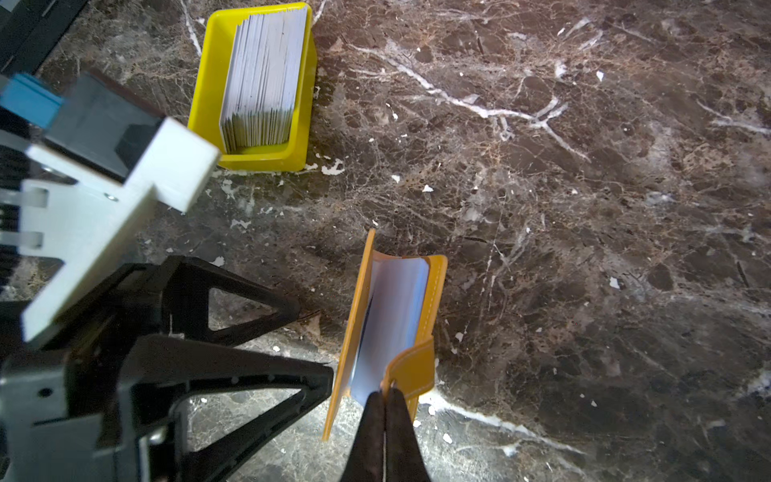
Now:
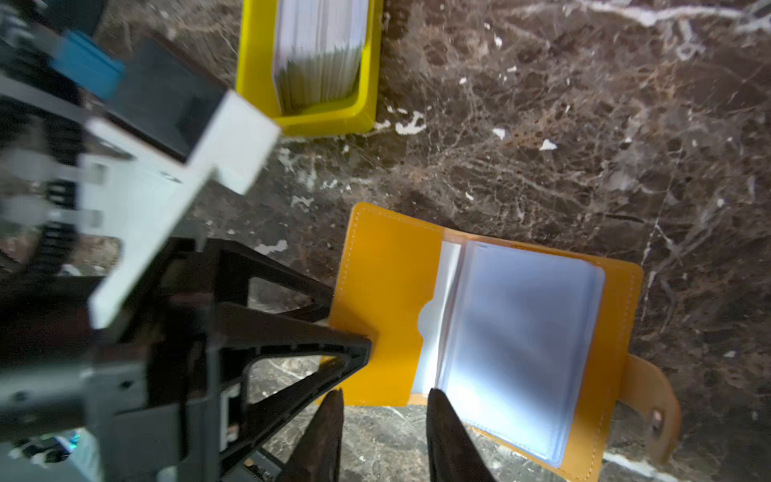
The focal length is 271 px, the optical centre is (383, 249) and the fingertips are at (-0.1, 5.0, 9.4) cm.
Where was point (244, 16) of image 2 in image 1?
[199, 73]
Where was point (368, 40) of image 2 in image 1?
[297, 105]
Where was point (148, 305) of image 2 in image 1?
[98, 306]
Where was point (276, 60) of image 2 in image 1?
[223, 110]
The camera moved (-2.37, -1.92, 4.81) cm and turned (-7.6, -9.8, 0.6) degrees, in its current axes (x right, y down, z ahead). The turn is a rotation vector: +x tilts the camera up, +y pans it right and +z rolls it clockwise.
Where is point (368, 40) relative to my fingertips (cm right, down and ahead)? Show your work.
In image 1: (297, 105)
Lens distortion: small
Without the rotation = (297, 105) rotated by (7.6, 9.8, -0.6) degrees = (339, 63)
Shift in x = 339 - 368 = -29 px
Pixels from centre = 339 - 383 = -44 px
Depth = (focal length * move right - pixels from centre * move ahead) / shift = (271 * (-2.37) - (-44) * 4.81) / (-29) = (-642.27 - (-211.64)) / (-29) = -430.63 / (-29) = 14.8 cm
Right of the camera ≈ -0.8 cm
Down from the camera ≈ -10.8 cm
From the fingertips = (right, down, depth) - fingertips = (-0.8, -10.8, 14.8) - (-0.1, 5.0, 9.4) = (-0.7, -15.8, 5.4) cm
Is that point where the fingertips would close? no
